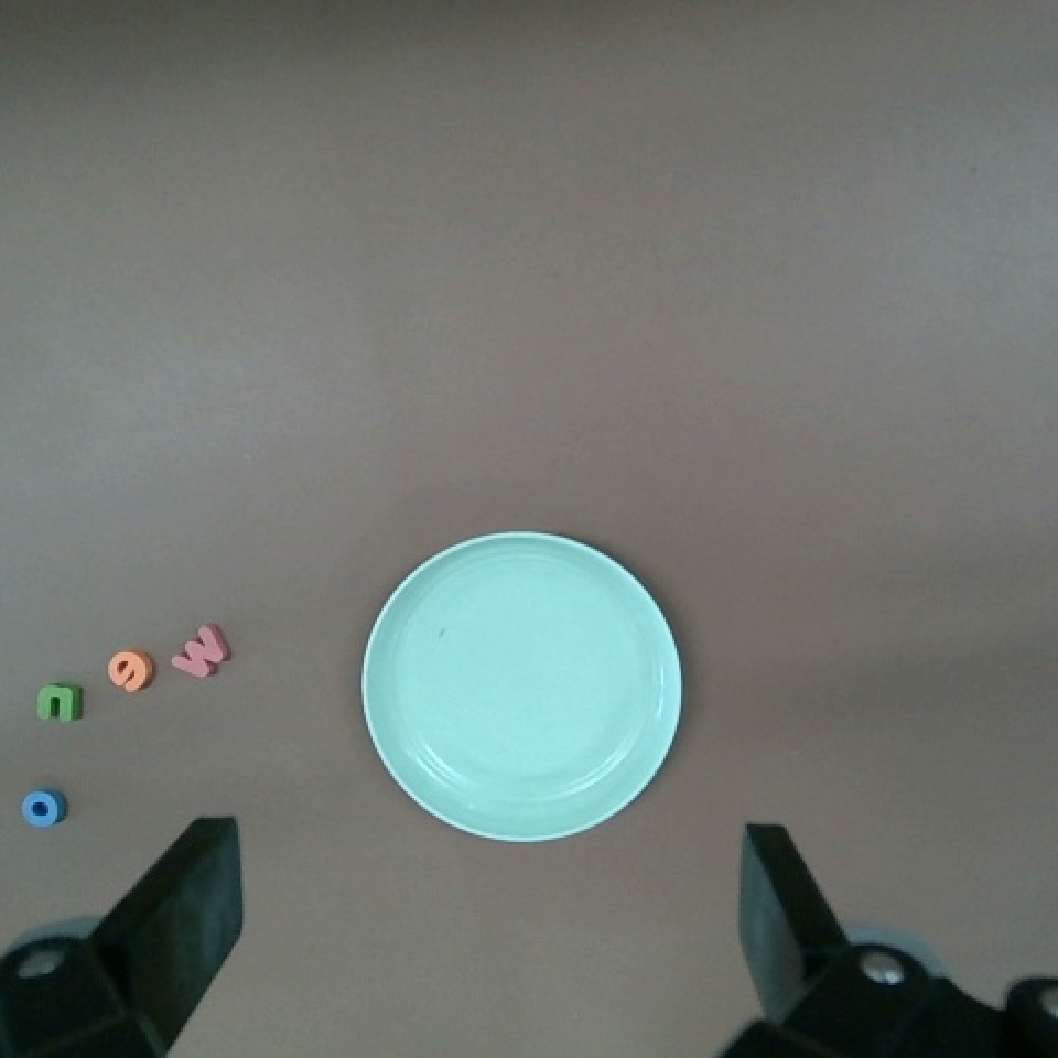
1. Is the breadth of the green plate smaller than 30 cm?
yep
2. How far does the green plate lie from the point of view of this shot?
~54.9 cm
